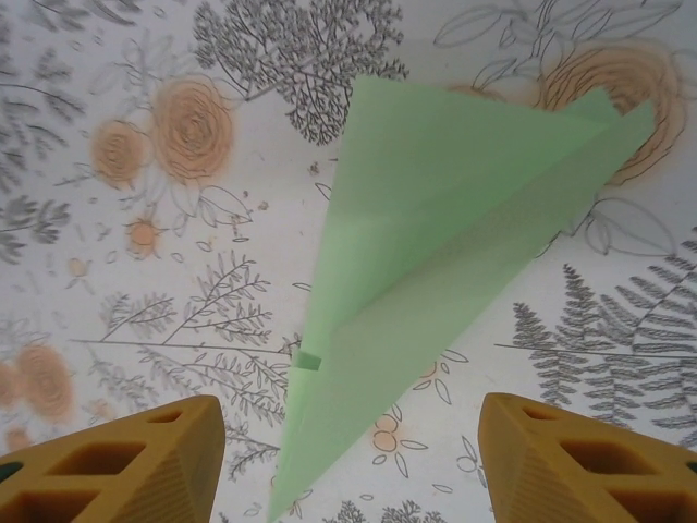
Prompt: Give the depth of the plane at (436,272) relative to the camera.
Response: Roughly 14.6 centimeters from the viewpoint.

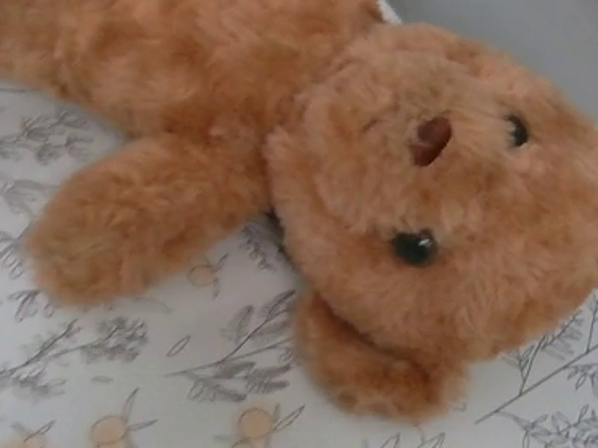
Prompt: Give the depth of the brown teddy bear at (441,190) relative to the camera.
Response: Roughly 18.3 centimeters from the viewpoint.

